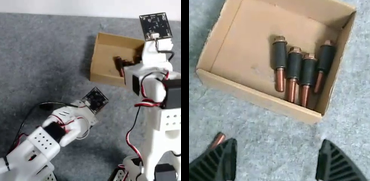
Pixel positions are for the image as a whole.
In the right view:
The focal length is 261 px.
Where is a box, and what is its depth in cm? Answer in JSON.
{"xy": [221, 45], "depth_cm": 35.8}
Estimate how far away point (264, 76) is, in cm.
35.0
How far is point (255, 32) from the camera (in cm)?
36.7
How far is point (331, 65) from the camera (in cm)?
34.2
